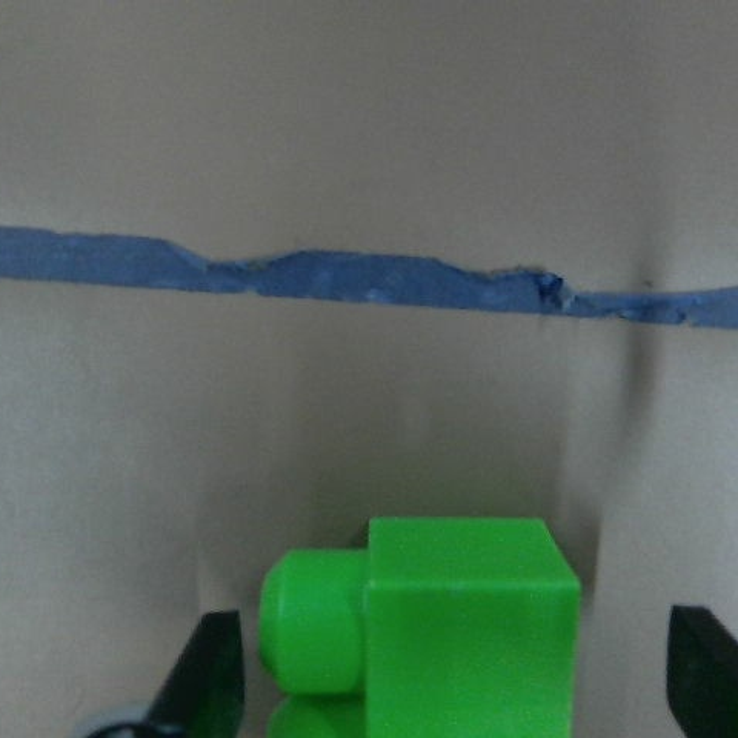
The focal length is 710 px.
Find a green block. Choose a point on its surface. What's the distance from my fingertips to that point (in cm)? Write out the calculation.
Where the fingertips would meet: pixel (452, 631), depth ≈ 16.0 cm
Green block: pixel (448, 623), depth ≈ 12.3 cm
Ahead = object depth − fingertip depth = 12.3 − 16.0 = -3.7 cm
Right of the fingertips ≈ -0.3 cm
Down from the fingertips ≈ -1.5 cm
Total distance = √(ahead² + right² + down²) = √((-3.7)² + (-0.3)² + (-1.5)²) = 4.0 cm
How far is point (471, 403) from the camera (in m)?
0.151
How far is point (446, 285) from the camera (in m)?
0.146
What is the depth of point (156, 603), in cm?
15.6
